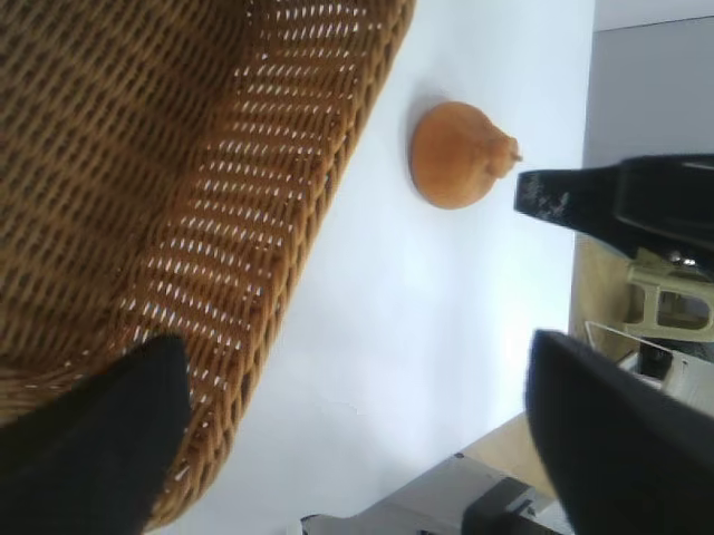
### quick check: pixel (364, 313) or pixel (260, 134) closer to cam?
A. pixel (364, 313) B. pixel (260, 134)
B.

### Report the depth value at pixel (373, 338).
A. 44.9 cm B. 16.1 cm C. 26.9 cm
A.

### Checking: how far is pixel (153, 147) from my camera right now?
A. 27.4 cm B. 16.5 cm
A.

